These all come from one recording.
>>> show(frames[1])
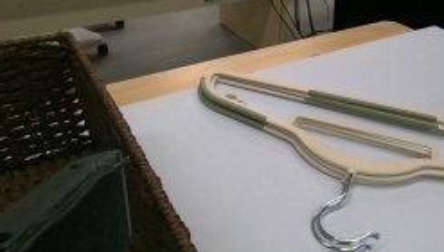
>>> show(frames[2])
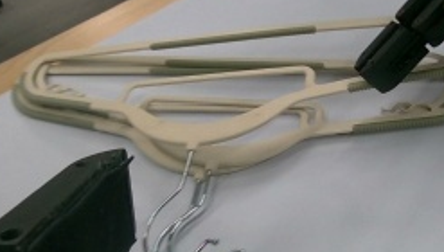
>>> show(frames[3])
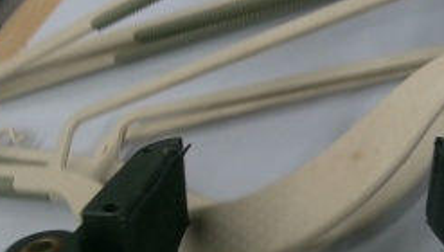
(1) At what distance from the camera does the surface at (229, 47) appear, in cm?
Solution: 18.9cm
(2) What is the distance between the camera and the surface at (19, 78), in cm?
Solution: 25.5cm
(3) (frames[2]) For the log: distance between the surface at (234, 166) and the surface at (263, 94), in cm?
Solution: 8.5cm
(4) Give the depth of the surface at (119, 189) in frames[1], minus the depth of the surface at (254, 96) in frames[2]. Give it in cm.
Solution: -25.7cm
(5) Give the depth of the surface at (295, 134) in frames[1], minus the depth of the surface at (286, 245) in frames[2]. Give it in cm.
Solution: 16.2cm
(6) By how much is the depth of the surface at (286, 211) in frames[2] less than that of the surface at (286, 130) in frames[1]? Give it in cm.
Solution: 15.1cm
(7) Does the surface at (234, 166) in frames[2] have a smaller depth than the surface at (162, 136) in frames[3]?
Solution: no
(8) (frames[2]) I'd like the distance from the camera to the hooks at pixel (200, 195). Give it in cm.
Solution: 27.7cm
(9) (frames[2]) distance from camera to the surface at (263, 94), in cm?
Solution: 34.3cm
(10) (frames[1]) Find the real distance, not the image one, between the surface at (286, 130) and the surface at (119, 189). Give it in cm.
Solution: 33.3cm
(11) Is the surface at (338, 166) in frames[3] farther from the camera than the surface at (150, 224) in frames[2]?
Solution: no
